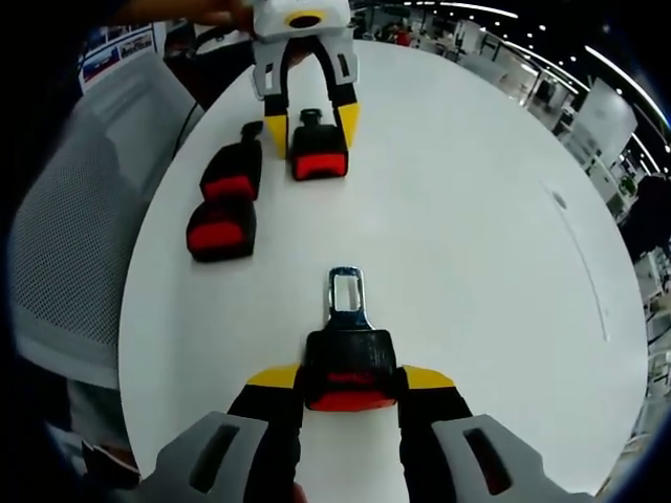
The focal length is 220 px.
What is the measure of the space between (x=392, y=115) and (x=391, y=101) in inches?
2.84

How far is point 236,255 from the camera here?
15.3 centimetres

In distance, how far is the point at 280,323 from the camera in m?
0.144

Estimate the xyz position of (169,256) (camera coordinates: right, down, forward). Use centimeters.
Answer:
(-15.7, -0.4, 15.9)

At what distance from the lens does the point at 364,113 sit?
0.285 m

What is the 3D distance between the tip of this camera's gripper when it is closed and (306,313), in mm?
44

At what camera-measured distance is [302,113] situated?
10.32 inches

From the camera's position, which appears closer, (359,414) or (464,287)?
(359,414)

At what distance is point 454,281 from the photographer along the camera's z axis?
0.167 meters

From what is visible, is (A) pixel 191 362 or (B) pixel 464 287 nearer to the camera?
(A) pixel 191 362

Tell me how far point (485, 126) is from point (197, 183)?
0.528 metres

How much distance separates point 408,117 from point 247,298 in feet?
1.116

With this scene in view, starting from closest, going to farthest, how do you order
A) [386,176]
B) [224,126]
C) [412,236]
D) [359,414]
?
[359,414] → [412,236] → [386,176] → [224,126]

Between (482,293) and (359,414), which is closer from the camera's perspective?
(359,414)

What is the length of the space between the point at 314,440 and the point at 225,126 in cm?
38.5

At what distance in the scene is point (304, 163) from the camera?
0.185 meters

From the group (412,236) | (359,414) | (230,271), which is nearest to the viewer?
(359,414)

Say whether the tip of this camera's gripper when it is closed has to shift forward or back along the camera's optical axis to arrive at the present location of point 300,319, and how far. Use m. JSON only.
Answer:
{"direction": "forward", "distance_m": 0.021}

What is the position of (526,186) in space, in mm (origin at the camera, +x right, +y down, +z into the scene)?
(298, -120, 253)

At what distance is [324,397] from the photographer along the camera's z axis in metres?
0.099

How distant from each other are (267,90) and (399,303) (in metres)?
0.223

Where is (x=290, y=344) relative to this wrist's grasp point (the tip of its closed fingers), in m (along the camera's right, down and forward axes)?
(-0.038, -0.006, 0.012)

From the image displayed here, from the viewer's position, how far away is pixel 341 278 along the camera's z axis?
156 millimetres

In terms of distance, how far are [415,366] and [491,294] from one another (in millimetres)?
95

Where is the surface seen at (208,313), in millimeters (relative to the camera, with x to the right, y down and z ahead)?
(-100, 40, 141)

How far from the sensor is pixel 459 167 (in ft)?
0.790

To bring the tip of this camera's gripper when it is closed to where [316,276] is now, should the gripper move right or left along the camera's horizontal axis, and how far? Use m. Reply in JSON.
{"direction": "left", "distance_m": 0.023}
